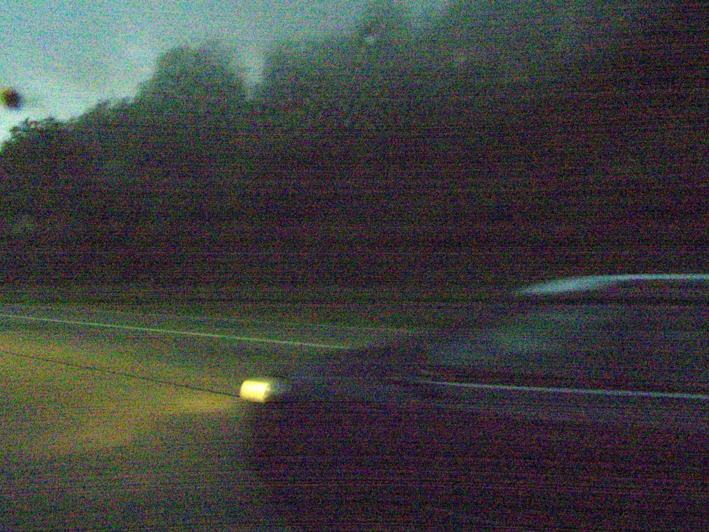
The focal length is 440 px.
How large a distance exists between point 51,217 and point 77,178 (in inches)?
207

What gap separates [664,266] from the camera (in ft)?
58.7

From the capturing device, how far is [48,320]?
1574 centimetres

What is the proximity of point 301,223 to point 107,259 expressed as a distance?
79.1 feet

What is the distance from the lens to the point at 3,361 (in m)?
7.87

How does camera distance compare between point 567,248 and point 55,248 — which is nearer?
point 567,248

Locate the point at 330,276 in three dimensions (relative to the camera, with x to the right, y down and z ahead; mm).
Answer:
(-1398, 618, 25112)

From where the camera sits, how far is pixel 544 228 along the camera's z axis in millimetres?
21388

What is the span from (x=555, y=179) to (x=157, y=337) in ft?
69.9

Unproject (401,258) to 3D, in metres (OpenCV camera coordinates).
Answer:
(2.54, -0.40, 23.92)

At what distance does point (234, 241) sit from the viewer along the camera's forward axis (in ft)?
104

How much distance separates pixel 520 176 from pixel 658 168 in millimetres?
7848

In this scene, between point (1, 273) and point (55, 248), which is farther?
point (1, 273)

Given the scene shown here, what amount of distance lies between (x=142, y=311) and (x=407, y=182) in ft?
61.3

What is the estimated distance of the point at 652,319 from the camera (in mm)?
2137

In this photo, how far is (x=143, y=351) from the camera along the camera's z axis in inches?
355

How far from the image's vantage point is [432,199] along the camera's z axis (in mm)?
27052

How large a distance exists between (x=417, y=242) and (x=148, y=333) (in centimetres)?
1496

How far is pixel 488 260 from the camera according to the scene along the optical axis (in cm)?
2282

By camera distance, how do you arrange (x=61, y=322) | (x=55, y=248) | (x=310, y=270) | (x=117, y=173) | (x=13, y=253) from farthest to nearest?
(x=13, y=253)
(x=55, y=248)
(x=117, y=173)
(x=310, y=270)
(x=61, y=322)

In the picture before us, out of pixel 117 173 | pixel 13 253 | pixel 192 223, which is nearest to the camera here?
pixel 192 223

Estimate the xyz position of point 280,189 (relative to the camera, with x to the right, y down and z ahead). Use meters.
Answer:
(-4.92, -4.87, 28.69)

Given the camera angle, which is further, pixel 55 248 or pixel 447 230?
pixel 55 248
